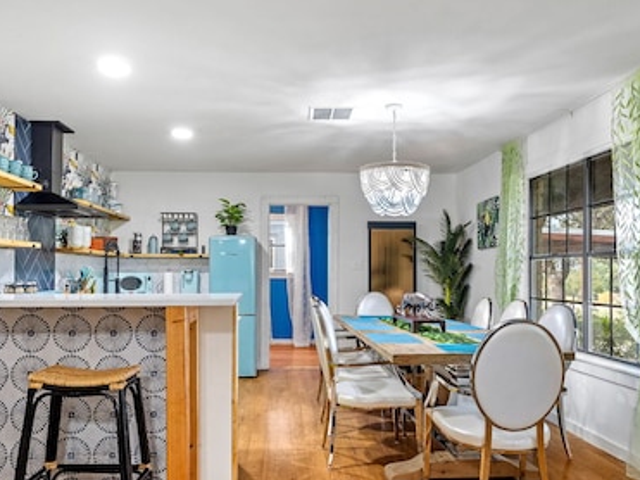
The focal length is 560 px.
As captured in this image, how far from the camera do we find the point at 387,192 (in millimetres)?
4217

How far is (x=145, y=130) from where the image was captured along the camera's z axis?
16.0 ft

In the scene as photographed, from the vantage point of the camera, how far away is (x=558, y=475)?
3.26m

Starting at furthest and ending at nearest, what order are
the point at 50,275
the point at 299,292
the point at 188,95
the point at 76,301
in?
the point at 299,292 → the point at 50,275 → the point at 188,95 → the point at 76,301

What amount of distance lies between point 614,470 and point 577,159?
2252 mm

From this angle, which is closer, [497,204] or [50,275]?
[50,275]

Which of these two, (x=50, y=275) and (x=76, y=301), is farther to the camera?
(x=50, y=275)

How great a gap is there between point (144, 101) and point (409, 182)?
2007 millimetres

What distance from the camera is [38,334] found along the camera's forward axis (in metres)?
2.59

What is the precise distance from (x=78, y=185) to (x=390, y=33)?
12.8ft

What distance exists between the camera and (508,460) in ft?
11.3

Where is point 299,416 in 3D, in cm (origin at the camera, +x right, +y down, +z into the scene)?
(-18, 147, 452)

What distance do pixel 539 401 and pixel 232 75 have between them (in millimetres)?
2550

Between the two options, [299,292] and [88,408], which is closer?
[88,408]

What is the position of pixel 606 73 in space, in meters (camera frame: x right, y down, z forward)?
(1.75, -1.01, 3.60)

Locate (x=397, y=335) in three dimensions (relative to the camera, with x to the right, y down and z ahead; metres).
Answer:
(0.50, 0.63, 3.65)

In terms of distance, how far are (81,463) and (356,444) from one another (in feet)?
6.21

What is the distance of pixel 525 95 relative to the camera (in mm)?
4007

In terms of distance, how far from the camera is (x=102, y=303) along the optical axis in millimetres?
2308

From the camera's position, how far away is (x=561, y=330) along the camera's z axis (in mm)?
3759

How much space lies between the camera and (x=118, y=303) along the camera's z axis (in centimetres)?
231

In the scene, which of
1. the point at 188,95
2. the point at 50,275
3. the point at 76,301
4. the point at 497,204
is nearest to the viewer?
the point at 76,301

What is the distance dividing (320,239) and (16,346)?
657cm
